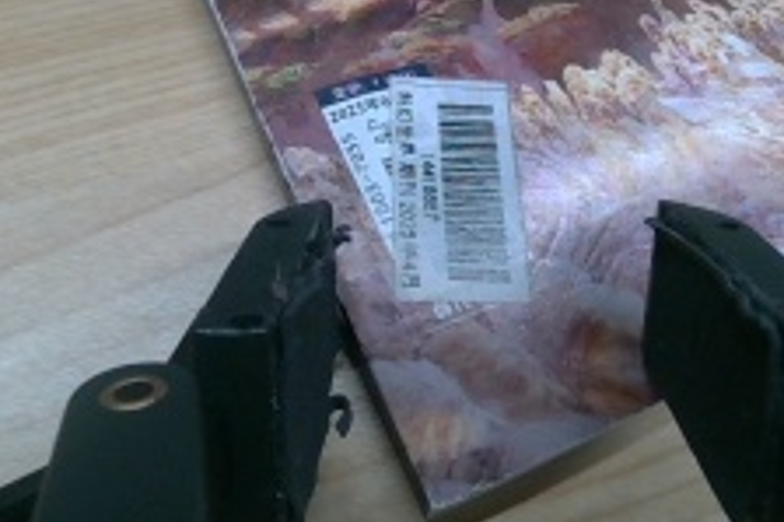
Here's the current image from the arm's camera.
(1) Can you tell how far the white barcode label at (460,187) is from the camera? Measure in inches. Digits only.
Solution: 4.2
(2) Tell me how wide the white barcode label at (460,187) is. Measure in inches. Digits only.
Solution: 0.7
